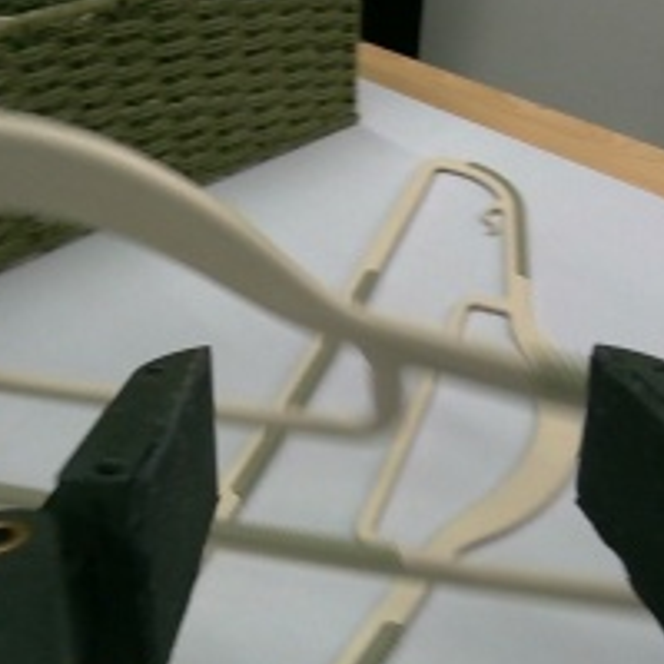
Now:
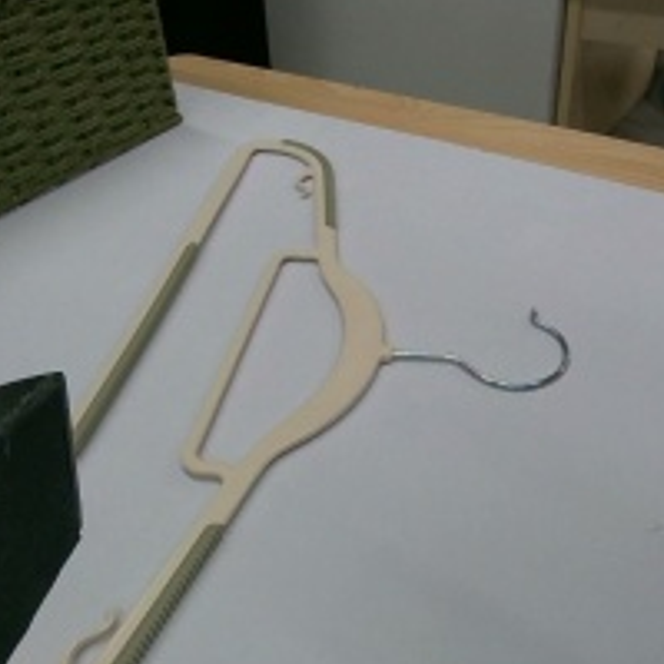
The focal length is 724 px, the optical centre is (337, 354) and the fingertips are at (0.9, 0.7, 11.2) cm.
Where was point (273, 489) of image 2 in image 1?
[456, 590]
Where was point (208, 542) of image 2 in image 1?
[384, 644]
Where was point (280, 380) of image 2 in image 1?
[465, 454]
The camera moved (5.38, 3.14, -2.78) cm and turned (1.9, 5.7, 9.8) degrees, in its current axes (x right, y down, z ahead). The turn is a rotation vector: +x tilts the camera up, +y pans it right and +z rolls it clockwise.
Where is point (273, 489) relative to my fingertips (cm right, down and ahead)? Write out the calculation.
Match in image 1: (456, 590)
Lens distortion: small
Without the rotation = (456, 590) rotated by (-1.9, -5.7, -9.8) degrees = (424, 596)
Parallax in x = 424 - 273 = 151 px
Pixels from centre = 424 - 337 = 87 px
Depth = (focal length * move right - pixels from centre * move ahead) / parallax = (724 * 5.38 - 87 * (-2.78)) / 151 = (3895.12 - (-241.86)) / 151 = 4136.98 / 151 = 27.4 cm
Right of the camera = (x - centre x) * depth / focal length = (273 - 337) * 27.4 / 724 = -2.4 cm
Down from the camera = (y - centre y) * depth / focal length = (489 - 354) * 27.4 / 724 = 5.1 cm
From the fingertips = (right, down, depth) - fingertips = (-2.4, 5.1, 27.4) - (0.9, 0.7, 11.2) = (-3.3, 4.4, 16.2) cm
Between the fingers? no
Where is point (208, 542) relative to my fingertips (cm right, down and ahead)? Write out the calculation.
Match in image 1: (384, 644)
Lens distortion: small
Without the rotation = (384, 644) rotated by (-1.9, -5.7, -9.8) degrees = (364, 664)
Parallax in x = 364 - 208 = 156 px
Pixels from centre = 364 - 337 = 27 px
Depth = (focal length * move right - pixels from centre * move ahead) / parallax = (724 * 5.38 - 27 * (-2.78)) / 156 = (3895.12 - (-75.06)) / 156 = 3970.18 / 156 = 25.4 cm
Right of the camera = (x - centre x) * depth / focal length = (208 - 337) * 25.4 / 724 = -4.5 cm
Down from the camera = (y - centre y) * depth / focal length = (542 - 354) * 25.4 / 724 = 6.6 cm
From the fingertips = (right, down, depth) - fingertips = (-4.5, 6.6, 25.4) - (0.9, 0.7, 11.2) = (-5.4, 5.9, 14.2) cm
Between the fingers? no
